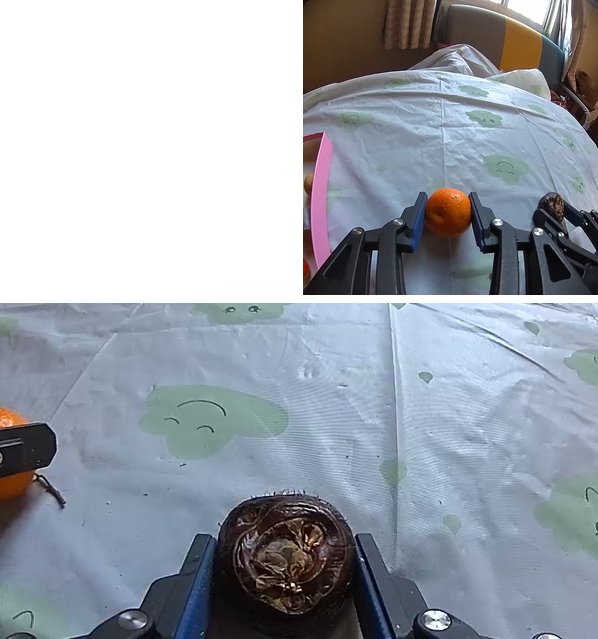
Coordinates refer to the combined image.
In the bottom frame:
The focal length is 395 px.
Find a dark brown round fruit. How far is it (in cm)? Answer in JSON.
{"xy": [286, 575], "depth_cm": 10.0}
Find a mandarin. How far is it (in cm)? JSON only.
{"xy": [4, 489], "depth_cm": 13.4}
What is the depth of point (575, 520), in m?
0.12
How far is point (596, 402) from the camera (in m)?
0.17
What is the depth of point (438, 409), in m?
0.17
